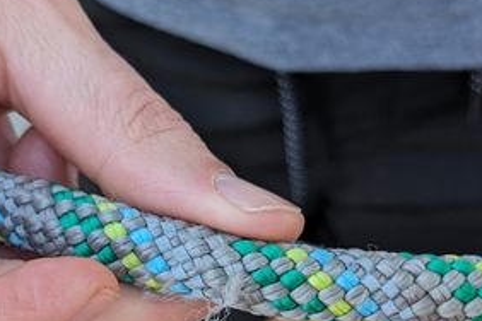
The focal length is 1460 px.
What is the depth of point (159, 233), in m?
0.869
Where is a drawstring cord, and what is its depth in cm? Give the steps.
Pixel: (293, 139)
Endpoints: (284, 72), (303, 207)
Span in the image = √((303 - 284)² + (207 - 72)²) = 136 px
Physical span ≈ 9.5 cm
Distance = focal length · physical span / span in the image = 1460 · 9.5 / 136 = 102.0 cm
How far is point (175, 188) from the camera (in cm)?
87.2
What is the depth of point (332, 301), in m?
0.869
